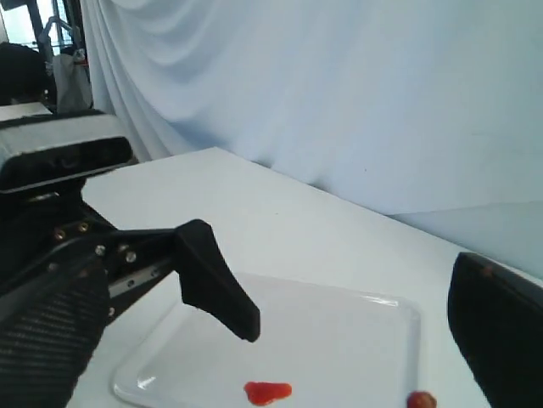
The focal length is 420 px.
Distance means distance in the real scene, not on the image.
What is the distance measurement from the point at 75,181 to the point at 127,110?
160.4 cm

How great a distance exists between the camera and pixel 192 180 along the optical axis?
0.91 meters

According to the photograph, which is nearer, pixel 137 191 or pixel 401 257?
pixel 401 257

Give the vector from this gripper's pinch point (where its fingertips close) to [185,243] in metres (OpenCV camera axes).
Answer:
(-0.051, -0.001, 0.123)

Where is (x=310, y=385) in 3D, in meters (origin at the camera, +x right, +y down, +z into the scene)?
(0.035, 0.171, 0.364)

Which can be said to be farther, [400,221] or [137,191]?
[137,191]

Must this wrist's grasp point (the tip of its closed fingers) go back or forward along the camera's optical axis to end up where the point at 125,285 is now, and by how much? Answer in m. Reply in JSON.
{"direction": "forward", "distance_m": 0.116}

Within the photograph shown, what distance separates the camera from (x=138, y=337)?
442mm

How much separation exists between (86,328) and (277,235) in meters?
0.53

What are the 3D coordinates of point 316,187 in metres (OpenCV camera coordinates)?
(0.087, 0.000, 0.807)

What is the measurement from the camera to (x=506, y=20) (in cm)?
43.2

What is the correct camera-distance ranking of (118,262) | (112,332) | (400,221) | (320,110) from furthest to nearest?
1. (320,110)
2. (400,221)
3. (112,332)
4. (118,262)

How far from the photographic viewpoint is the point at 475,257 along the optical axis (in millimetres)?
112

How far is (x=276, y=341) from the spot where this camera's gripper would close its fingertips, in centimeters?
32.1

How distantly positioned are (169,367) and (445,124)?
1.386 ft

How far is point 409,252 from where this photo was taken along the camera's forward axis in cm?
56.0

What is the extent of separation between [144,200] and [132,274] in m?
0.60

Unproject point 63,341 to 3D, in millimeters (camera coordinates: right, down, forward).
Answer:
(-49, 36, 99)

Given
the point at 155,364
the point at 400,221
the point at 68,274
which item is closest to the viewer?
the point at 68,274

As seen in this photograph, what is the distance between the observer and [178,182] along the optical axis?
2.969ft

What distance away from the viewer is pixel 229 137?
1.06 meters

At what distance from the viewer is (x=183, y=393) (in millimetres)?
368

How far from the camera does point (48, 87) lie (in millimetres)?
3167

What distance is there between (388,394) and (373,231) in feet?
0.99

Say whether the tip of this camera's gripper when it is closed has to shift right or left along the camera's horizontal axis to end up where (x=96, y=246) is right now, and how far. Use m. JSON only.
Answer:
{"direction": "left", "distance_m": 0.096}

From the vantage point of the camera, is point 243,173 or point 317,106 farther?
point 243,173

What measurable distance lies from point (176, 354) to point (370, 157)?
0.41 metres
